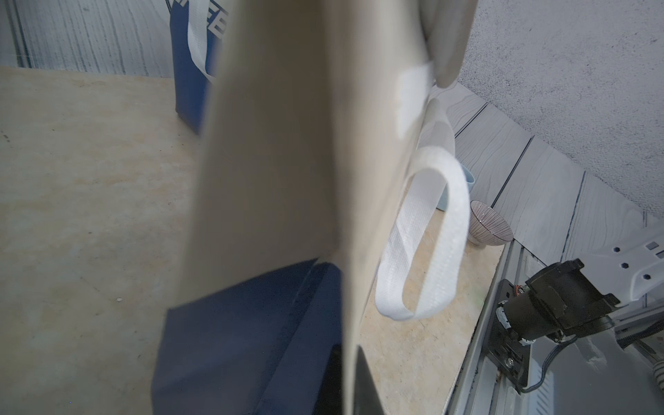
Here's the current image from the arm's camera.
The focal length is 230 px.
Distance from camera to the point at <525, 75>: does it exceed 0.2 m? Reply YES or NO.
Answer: YES
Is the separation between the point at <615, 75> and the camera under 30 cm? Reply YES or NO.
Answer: NO
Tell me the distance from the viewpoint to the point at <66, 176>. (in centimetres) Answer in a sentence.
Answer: Seen from the camera, the point at <66, 176> lies at a depth of 25 cm.
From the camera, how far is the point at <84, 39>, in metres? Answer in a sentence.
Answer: The range from the camera to the point at <84, 39> is 0.36 m.
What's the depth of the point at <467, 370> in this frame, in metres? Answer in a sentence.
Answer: Looking through the camera, the point at <467, 370> is about 0.32 m away.
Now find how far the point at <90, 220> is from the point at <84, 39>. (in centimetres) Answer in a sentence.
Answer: The estimated distance from the point at <90, 220> to the point at <84, 39> is 31 cm.
